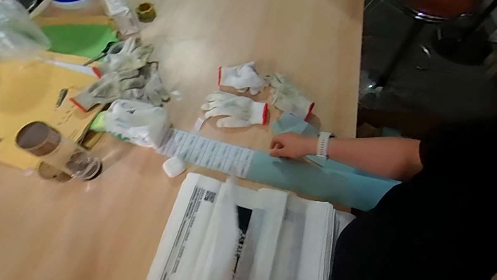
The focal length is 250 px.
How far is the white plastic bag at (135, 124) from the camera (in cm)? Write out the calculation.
Opposite edges: (98, 114), (165, 136)
Physical size ≈ 18.8 cm
Size in the image = √((165 - 98)² + (136 - 114)²) = 71 px
Distance = focal length · physical size / size in the image = 250 · 18.8 / 71 = 66.2 cm
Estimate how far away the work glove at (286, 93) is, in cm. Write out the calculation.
Opposite edges: (265, 76), (308, 115)
Physical size ≈ 16.8 cm
Size in the image = √((308 - 265)² + (115 - 76)²) = 58 px
Distance = focal length · physical size / size in the image = 250 · 16.8 / 58 = 72.4 cm
